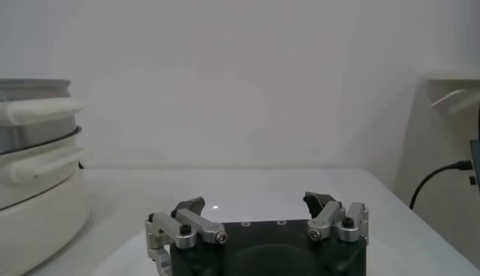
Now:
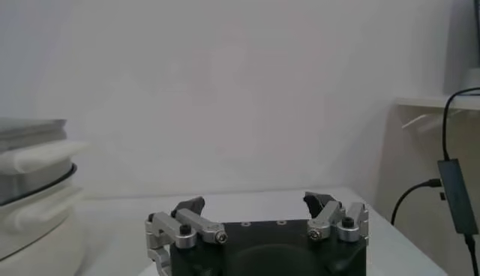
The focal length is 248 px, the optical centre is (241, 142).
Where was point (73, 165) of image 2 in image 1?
[77, 127]
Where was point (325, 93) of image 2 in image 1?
[346, 65]
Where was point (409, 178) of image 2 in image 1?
[434, 161]
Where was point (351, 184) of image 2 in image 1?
[369, 165]
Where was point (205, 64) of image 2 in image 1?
[217, 31]
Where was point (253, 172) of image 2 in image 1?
[265, 147]
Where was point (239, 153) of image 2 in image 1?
[251, 127]
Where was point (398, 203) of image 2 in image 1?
[419, 185]
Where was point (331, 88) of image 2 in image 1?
[352, 60]
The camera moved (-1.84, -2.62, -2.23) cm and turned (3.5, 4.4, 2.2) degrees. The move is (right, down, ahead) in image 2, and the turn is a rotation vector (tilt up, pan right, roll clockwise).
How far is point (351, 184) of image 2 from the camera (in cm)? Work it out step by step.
In image 1: (369, 165)
Lens distortion: small
With the camera's turn undone = (369, 165) rotated by (-3.5, -4.4, -2.2) degrees = (348, 175)
Shift in y = 175 − 184 = -9 px, too small to triangulate
Estimated depth ≈ 63.9 cm
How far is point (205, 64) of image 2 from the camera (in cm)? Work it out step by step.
In image 1: (217, 31)
Lens distortion: small
With the camera's turn undone = (217, 31) rotated by (-3.5, -4.4, -2.2) degrees = (195, 49)
Shift in y = 49 − 64 = -15 px
Pixels from centre = 49 − 142 = -93 px
Depth = (focal length × move down − pixels from centre × move ahead) ÷ shift = (248 × (-2.62) − (-93) × (-2.23)) ÷ (-15) = (-649.76 − 207.39) ÷ (-15) = -857.15 ÷ (-15) = 57.1 cm
